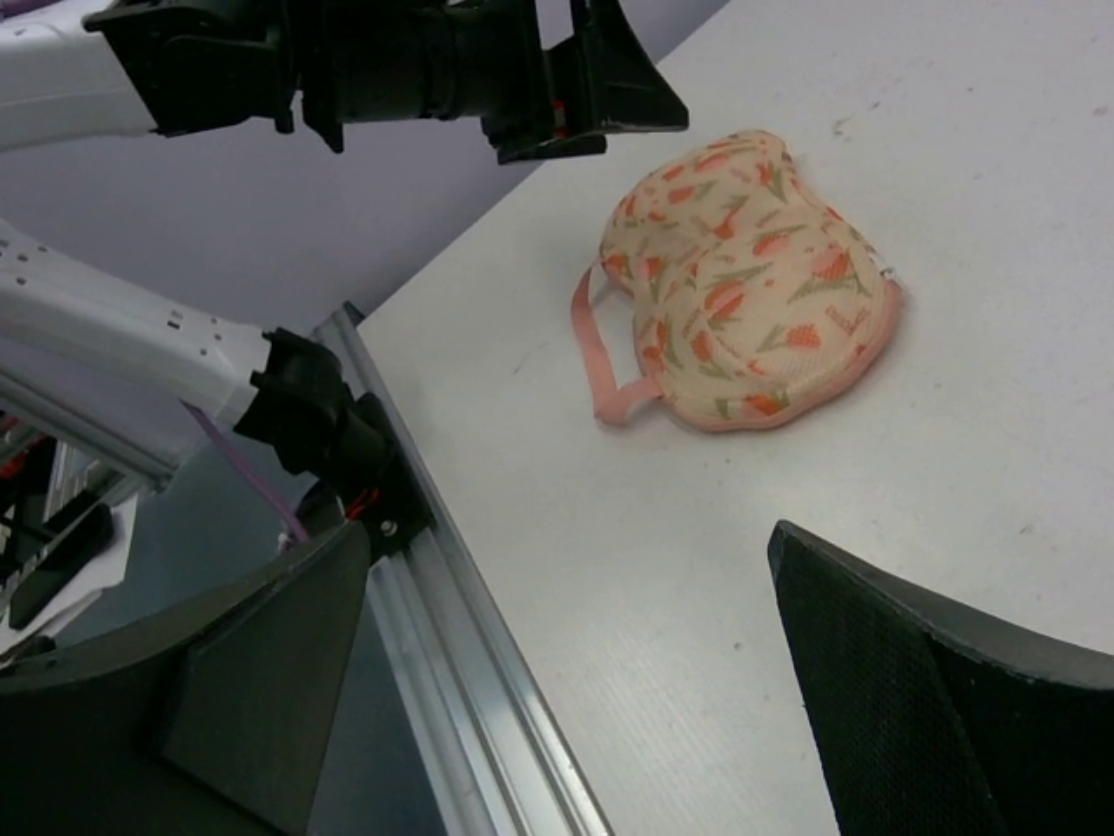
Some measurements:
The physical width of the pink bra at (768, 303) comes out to 22.4 cm.
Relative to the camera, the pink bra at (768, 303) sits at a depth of 44.2 cm.
